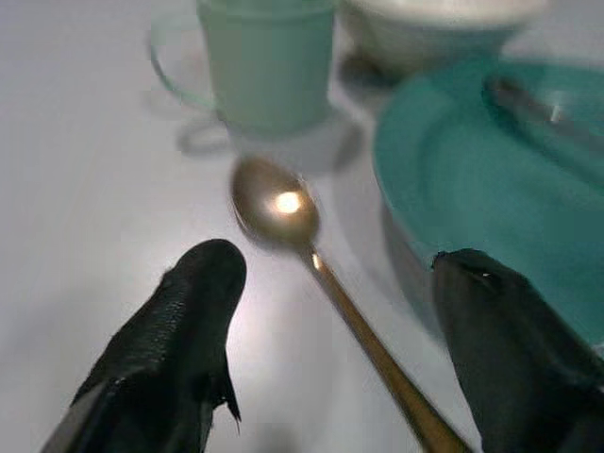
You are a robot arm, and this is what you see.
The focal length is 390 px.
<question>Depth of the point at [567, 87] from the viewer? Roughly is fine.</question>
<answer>24 centimeters</answer>
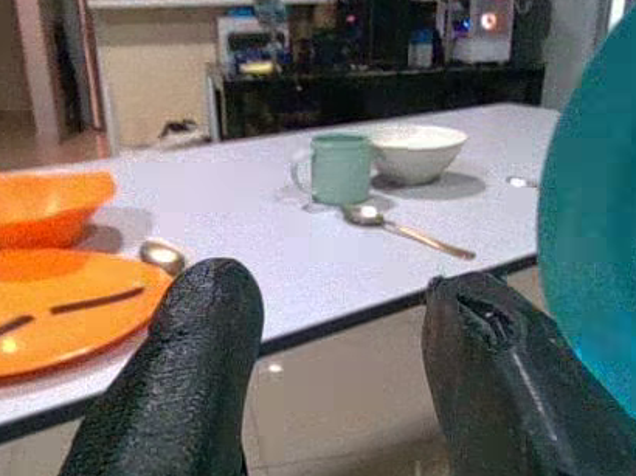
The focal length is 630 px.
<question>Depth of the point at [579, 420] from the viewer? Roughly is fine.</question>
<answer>6 centimeters</answer>
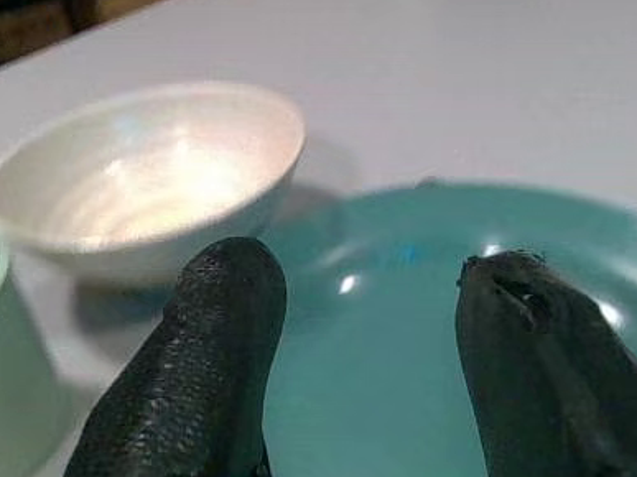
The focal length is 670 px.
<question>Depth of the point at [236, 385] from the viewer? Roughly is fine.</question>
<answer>7 centimeters</answer>
